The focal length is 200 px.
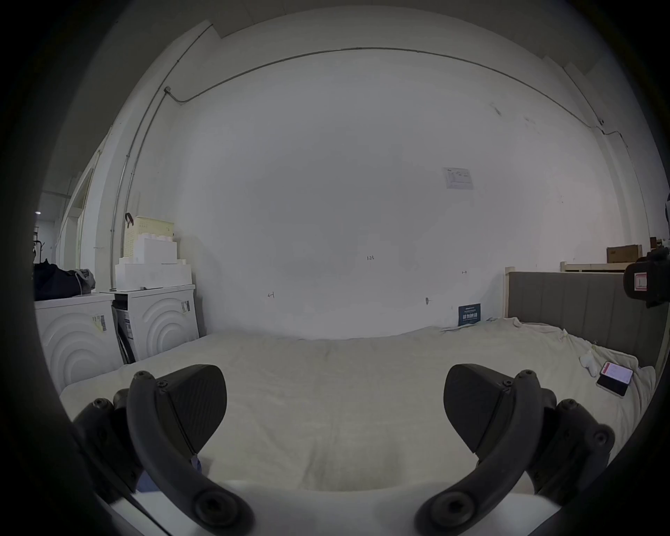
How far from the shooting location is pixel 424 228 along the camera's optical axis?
3.733ft

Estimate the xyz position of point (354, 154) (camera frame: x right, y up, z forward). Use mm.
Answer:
(126, 773, 1189)

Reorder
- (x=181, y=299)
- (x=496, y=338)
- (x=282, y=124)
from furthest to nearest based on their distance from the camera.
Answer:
(x=282, y=124) → (x=181, y=299) → (x=496, y=338)

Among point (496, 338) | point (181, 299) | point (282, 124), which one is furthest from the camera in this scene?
point (282, 124)

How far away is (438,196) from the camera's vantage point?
1.124m

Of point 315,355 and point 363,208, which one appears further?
point 363,208

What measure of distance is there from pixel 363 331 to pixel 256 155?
1.472 m

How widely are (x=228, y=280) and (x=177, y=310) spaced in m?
0.431

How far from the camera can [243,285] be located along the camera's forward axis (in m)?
1.276

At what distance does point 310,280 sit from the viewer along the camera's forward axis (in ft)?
3.996

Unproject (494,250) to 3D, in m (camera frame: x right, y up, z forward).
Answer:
(1.088, 0.123, 1.072)

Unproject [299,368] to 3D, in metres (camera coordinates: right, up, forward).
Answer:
(-0.148, -0.408, 0.734)

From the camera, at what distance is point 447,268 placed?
1120 millimetres

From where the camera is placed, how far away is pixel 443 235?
1124 millimetres

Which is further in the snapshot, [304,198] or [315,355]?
[304,198]

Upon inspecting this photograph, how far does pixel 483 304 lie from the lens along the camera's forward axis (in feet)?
3.542

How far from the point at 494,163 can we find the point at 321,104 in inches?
56.47

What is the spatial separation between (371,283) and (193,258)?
1388 millimetres

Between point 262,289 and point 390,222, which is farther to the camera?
point 262,289

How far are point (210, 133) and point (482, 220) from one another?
2396 mm

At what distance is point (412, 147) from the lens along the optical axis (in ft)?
3.733

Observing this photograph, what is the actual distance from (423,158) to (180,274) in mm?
1876

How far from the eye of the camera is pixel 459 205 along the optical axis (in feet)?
3.631
